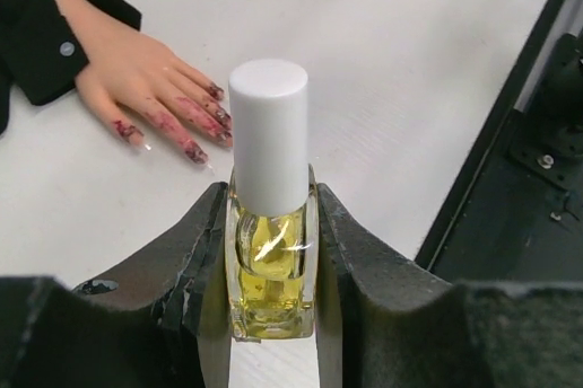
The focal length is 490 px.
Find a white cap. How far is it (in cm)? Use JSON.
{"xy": [268, 80], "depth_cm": 9.6}
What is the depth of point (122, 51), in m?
0.43
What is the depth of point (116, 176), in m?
0.41
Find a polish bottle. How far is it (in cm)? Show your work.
Pixel: (271, 241)
Opposite edges: (228, 200), (316, 200)
Apparent size = 316 - 228 = 88 px
Actual size: about 2.0 cm
Distance = focal length * actual size / apparent size = 490 * 2.0 / 88 = 11.1 cm
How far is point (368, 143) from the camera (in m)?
0.46
